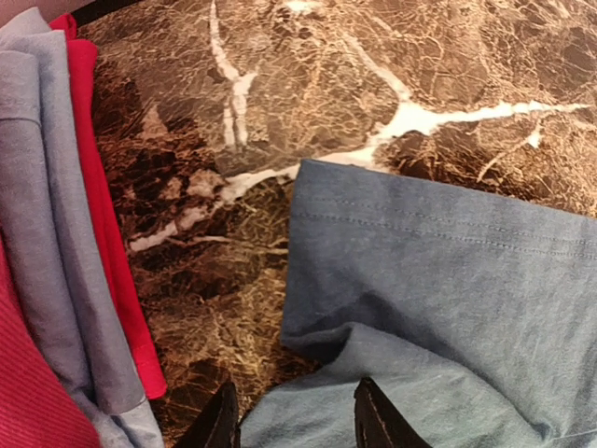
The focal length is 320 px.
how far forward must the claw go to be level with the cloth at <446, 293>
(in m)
0.029 meters.
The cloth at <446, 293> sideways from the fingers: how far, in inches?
Right by 2.3 inches.
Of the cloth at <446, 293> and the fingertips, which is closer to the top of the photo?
The cloth at <446, 293>.
